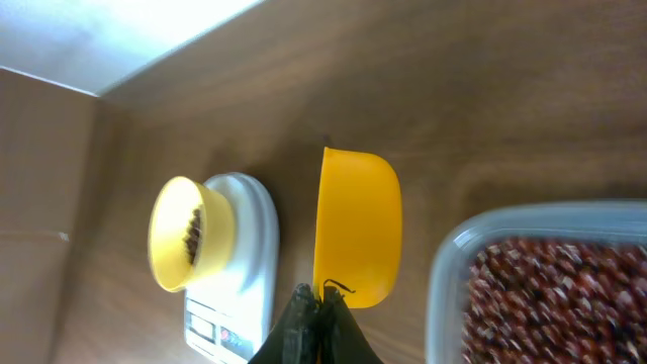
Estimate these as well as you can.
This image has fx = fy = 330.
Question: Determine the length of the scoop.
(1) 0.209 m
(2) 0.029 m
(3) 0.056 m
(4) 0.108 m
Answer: 3

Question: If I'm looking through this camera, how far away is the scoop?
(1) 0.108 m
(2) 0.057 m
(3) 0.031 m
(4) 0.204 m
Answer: 1

